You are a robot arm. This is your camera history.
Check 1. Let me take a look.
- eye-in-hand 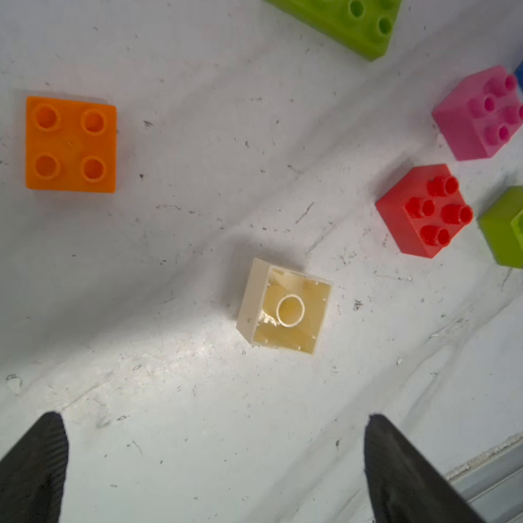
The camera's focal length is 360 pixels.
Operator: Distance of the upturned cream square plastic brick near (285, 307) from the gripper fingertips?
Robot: 2.5in
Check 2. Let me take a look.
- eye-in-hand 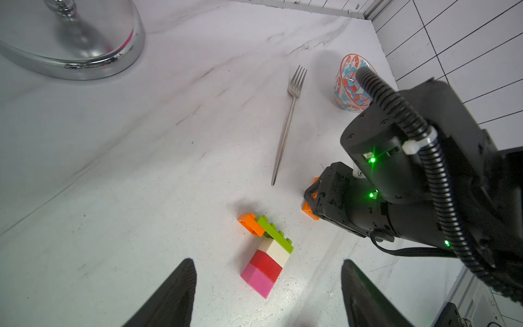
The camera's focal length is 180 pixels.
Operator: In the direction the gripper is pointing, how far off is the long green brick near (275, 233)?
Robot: 4.6in
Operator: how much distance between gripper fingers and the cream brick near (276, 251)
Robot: 6.2in
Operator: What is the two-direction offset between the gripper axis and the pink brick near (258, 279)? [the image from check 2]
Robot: left 0.6in, down 5.1in
